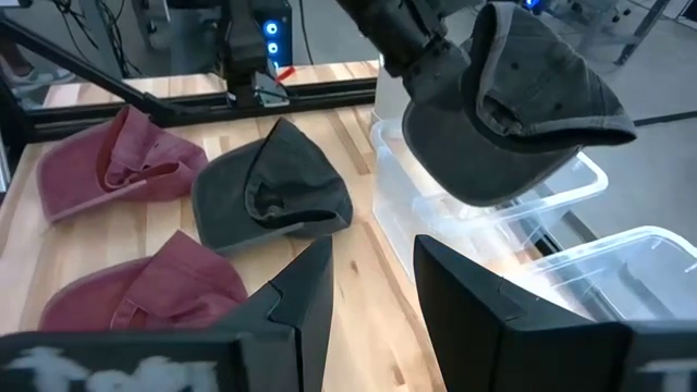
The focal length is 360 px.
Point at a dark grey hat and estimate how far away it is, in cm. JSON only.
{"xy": [269, 194], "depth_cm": 52.3}
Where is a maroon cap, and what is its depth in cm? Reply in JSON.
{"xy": [122, 161], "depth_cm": 51.7}
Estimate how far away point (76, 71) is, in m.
0.530
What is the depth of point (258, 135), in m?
0.654
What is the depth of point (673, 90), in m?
2.945
